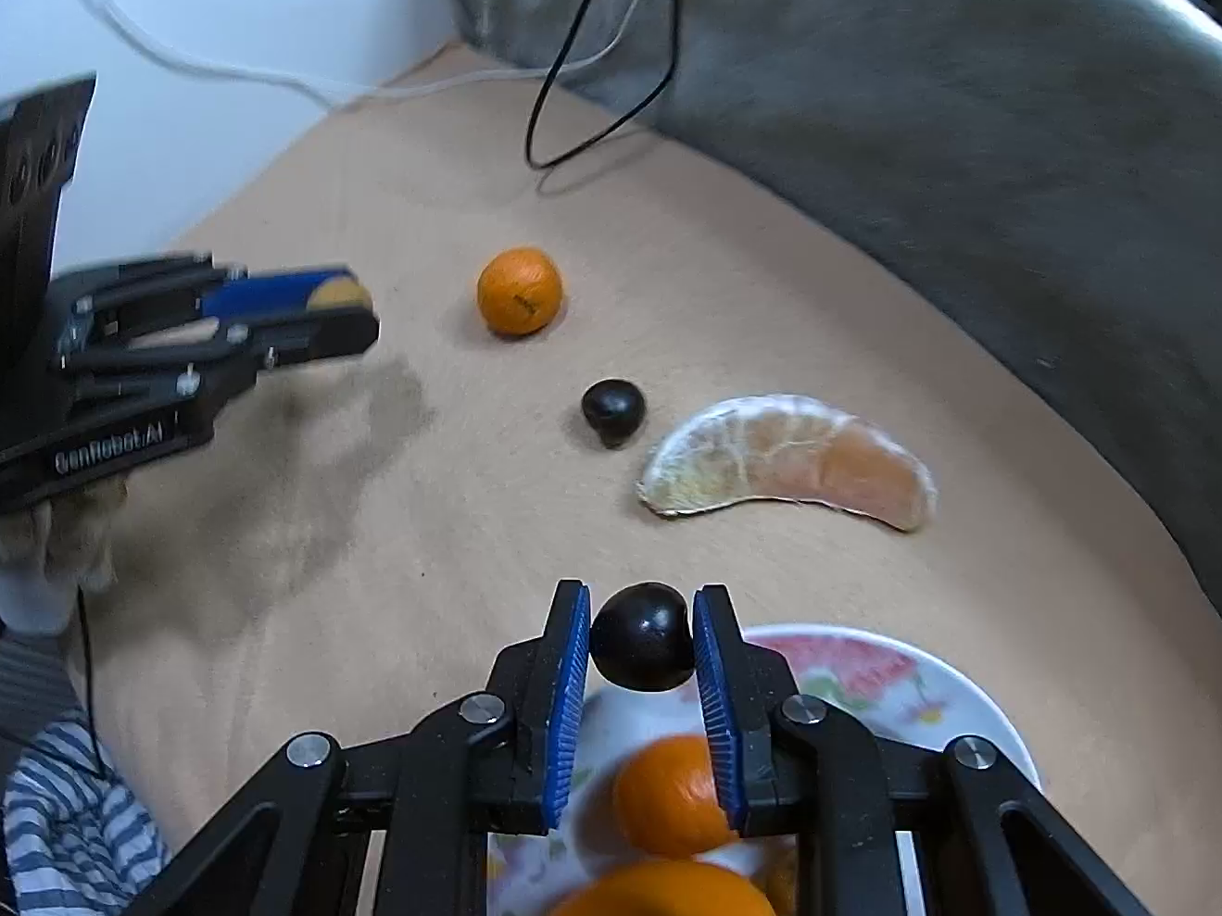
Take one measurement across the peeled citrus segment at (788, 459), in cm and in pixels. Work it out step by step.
Actual size ≈ 3.8 cm
Edges: (786, 500), (793, 396)
Size in pixels = √((793 - 786)² + (500 - 396)²) = 104 px
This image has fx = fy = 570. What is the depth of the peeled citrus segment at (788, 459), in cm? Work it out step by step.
Distance = focal length · actual size / size in pixels = 570 · 3.8 / 104 = 20.8 cm
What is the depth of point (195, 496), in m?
0.21
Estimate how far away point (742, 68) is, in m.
0.23
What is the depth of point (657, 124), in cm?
29.7
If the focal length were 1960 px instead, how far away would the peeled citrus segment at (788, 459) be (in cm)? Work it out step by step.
Distance = focal length · actual size / size in pixels = 1960 · 3.8 / 104 = 71.6 cm
